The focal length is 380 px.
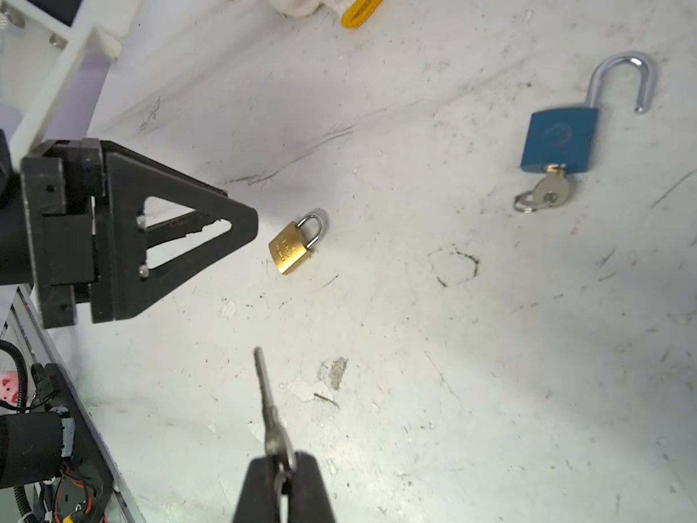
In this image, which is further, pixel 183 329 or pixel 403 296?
pixel 183 329

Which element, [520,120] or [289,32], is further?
[289,32]

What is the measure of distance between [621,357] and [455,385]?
0.208ft

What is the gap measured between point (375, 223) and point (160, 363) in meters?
0.220

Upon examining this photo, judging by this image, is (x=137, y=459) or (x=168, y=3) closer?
(x=137, y=459)

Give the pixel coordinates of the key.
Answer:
(266,393)

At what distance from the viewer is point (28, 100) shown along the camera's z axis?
143mm

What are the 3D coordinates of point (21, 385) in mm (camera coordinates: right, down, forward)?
(-360, 129, 368)

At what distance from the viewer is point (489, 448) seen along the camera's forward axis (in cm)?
18.5

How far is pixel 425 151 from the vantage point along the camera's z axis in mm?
227

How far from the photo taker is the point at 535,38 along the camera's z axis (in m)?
0.210

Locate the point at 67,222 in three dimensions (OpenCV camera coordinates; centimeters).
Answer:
(-10.8, -1.4, 13.1)

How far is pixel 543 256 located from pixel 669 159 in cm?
5.4

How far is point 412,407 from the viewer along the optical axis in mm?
204

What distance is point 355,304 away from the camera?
0.231 meters

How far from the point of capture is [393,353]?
214 mm

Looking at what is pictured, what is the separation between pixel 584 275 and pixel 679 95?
0.244ft

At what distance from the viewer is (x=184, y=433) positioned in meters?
0.280
